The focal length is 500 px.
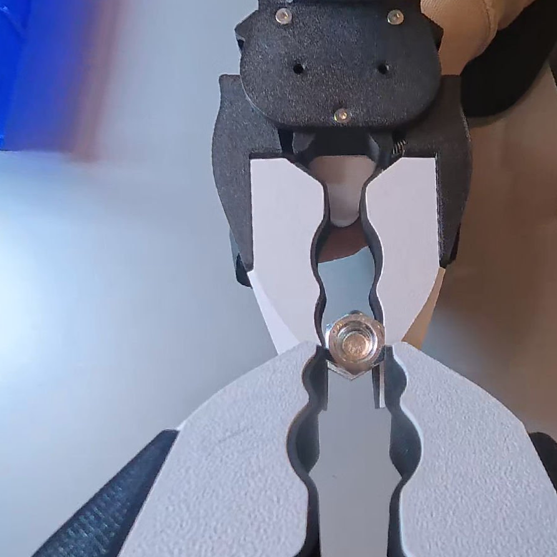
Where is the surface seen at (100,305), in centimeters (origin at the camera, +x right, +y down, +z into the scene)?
(-10.2, 2.3, 32.3)

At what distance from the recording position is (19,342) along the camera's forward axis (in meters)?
0.320

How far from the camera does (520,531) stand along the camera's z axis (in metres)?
0.064

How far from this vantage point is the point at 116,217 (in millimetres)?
341

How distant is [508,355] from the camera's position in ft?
0.937

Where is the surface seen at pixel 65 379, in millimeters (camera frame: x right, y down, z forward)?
(-121, 64, 309)

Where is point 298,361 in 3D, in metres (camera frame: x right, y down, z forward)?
(0.005, 0.021, 0.115)

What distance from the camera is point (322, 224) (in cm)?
18.7

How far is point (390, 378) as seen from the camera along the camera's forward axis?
11.2cm

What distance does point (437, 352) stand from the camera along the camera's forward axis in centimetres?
29.1

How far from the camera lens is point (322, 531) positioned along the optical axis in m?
0.263

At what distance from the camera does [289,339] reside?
0.179 m
